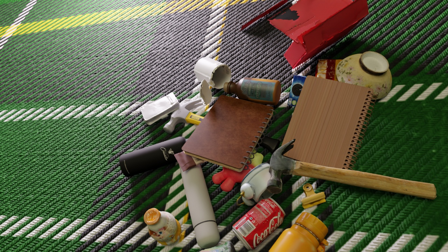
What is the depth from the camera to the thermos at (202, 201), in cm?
74.4
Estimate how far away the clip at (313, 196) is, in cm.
70.0
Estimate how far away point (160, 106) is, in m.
0.948
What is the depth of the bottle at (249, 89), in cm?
89.3
